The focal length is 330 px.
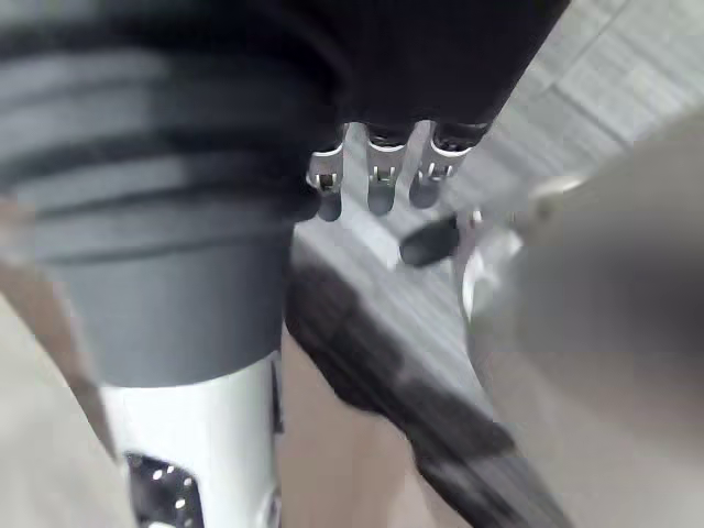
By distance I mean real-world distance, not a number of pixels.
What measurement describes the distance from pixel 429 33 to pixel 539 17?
0.083ft

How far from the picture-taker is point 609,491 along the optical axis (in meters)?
0.060

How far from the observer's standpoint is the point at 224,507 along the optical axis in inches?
2.63

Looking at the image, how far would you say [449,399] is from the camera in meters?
0.603

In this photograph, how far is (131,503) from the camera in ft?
0.218

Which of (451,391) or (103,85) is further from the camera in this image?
(451,391)

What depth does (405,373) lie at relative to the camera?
62.5cm

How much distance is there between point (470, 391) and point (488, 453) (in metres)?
0.118

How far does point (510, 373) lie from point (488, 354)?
0.017 m

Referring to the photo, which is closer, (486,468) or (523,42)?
(523,42)

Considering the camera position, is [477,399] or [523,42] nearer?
[523,42]

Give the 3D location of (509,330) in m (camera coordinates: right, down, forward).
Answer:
(0.064, 0.021, 0.129)

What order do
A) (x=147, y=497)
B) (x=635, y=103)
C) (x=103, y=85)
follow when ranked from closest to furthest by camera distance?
(x=103, y=85), (x=147, y=497), (x=635, y=103)

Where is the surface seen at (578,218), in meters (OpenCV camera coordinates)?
(0.055, -0.014, 0.078)

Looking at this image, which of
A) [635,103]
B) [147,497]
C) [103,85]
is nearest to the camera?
[103,85]

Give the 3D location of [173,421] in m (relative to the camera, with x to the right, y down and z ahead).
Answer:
(-0.032, 0.027, 0.062)

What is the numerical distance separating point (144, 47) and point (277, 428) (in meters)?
0.076

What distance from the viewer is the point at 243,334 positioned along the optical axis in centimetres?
6.2

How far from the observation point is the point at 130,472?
0.064 m

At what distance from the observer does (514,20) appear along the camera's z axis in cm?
6.6

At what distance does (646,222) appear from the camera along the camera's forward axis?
0.063m
